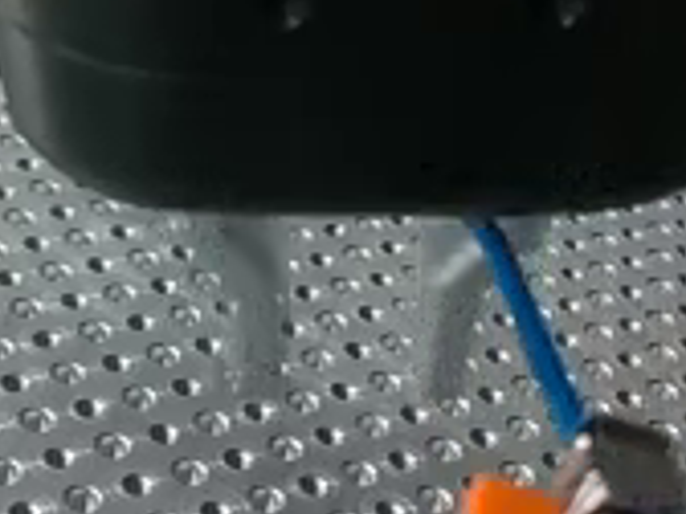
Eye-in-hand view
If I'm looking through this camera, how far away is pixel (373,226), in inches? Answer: 16.5 inches
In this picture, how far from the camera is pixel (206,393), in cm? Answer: 32.6 centimetres
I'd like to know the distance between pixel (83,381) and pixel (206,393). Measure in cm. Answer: 3.2 centimetres
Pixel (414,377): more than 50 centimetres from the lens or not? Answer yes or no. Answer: no
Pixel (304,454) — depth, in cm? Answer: 31.7 centimetres
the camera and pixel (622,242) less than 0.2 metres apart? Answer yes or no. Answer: no
